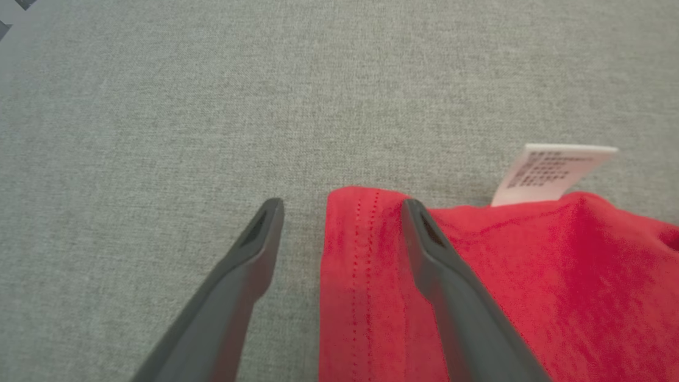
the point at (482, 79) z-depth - 14.3 centimeters
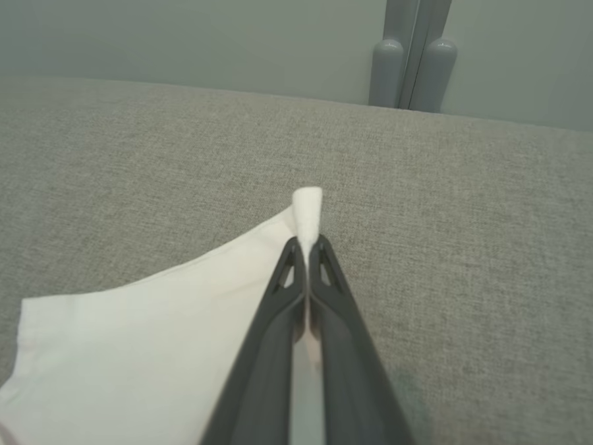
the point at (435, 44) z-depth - 39.9 centimeters
